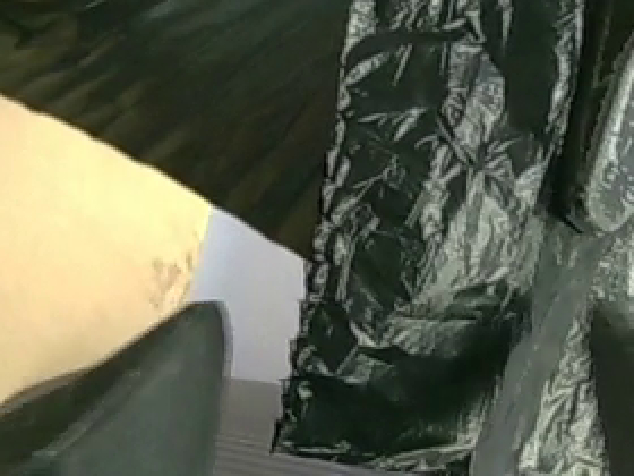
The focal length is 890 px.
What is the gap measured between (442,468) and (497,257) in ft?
0.117

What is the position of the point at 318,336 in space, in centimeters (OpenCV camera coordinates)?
(0.0, 1.5, 13.8)

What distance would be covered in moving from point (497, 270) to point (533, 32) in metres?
0.042

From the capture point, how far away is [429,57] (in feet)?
0.478

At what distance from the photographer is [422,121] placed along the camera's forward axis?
14.4cm

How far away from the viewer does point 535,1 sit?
153 mm

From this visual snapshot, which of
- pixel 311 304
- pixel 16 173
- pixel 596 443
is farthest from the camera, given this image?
pixel 16 173

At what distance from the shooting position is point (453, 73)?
14.6 centimetres

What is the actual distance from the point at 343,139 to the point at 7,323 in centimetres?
39.2

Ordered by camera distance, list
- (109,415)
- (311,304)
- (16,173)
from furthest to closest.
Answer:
(16,173) > (311,304) > (109,415)

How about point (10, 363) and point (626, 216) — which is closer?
point (626, 216)

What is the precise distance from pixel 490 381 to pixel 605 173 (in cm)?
4.1

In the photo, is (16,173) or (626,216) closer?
(626,216)

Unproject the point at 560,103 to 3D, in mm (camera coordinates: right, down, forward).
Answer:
(43, -24, 153)

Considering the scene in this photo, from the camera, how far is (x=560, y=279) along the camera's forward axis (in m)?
0.158

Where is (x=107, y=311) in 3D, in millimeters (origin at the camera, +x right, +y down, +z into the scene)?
(-130, 46, 578)

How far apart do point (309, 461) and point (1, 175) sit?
0.697 ft

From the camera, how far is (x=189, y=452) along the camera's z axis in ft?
0.415

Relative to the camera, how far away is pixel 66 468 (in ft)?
0.276

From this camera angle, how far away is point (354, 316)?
0.458ft

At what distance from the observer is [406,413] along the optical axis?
141mm

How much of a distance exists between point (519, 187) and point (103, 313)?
45.8 centimetres
